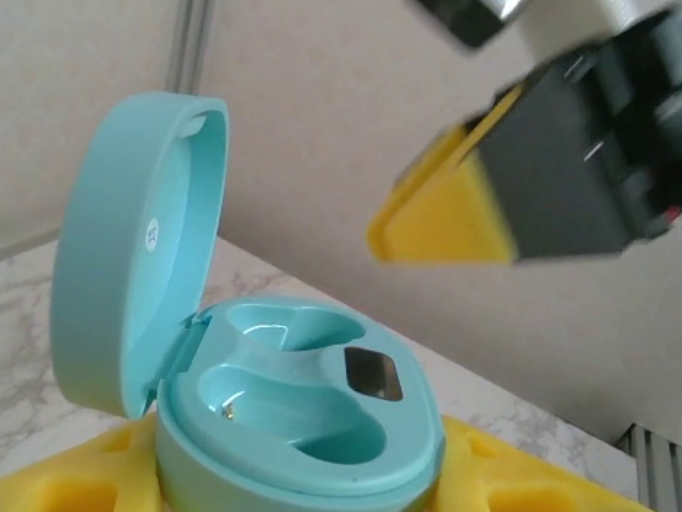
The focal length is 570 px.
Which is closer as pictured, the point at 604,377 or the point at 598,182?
the point at 598,182

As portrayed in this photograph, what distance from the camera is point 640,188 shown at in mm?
183

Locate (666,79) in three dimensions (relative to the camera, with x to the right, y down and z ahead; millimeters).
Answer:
(95, -51, 175)

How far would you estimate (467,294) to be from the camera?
29.50 inches

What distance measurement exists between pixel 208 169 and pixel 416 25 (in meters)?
0.629

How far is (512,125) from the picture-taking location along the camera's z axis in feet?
0.560

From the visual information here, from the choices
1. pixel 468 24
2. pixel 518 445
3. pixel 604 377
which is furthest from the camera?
pixel 604 377

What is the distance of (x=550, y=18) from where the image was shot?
215mm

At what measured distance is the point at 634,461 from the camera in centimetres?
65.5

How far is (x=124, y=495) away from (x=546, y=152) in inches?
5.95

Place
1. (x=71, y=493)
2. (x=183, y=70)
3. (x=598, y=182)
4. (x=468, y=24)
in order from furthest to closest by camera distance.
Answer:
(x=183, y=70) > (x=468, y=24) > (x=598, y=182) > (x=71, y=493)

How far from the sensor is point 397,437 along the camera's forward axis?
70mm

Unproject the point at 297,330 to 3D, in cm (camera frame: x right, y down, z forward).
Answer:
(-0.8, 1.4, 10.3)

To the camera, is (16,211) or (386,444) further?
(16,211)

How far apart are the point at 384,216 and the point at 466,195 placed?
5.8 cm

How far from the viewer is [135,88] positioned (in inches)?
28.89

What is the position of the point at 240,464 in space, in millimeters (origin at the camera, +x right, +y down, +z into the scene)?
(-11, 23, 60)

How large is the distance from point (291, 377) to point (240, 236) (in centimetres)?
79.7

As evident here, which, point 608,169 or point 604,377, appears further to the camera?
point 604,377

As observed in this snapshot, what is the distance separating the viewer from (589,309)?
2.281 feet

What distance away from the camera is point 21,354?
19.41 inches

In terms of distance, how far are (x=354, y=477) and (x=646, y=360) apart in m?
0.728

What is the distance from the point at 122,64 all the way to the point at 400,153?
36.3 centimetres
